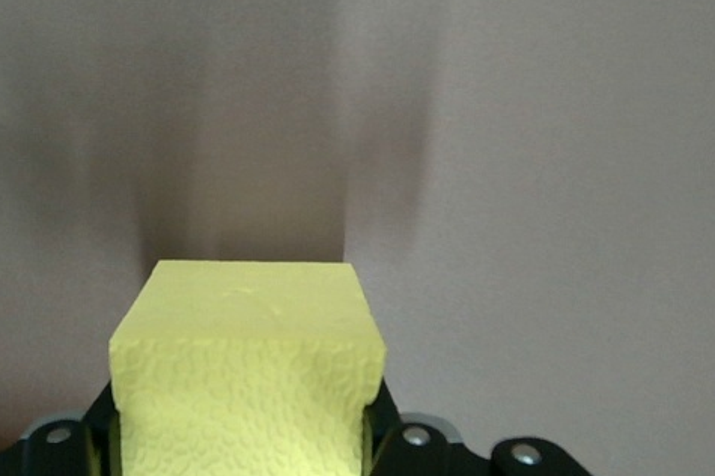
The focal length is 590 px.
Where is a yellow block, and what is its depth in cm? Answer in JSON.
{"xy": [247, 363], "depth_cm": 12.9}
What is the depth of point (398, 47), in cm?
18.0
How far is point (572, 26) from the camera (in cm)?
17.9
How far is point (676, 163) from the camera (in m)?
0.188
